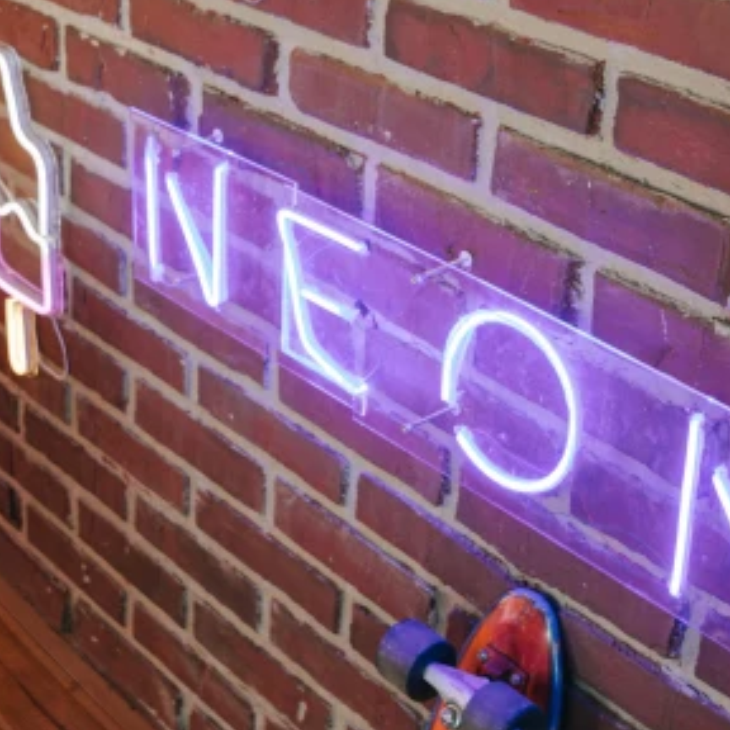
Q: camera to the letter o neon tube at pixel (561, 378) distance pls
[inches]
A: About 71.4 inches.
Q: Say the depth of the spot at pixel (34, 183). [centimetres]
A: About 250.1 centimetres.
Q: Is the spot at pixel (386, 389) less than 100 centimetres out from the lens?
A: Nope.
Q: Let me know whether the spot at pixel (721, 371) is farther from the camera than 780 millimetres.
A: Yep.
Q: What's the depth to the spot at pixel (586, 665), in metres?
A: About 1.886 metres.
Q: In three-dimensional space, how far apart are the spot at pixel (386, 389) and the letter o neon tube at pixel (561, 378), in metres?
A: About 0.233 metres.
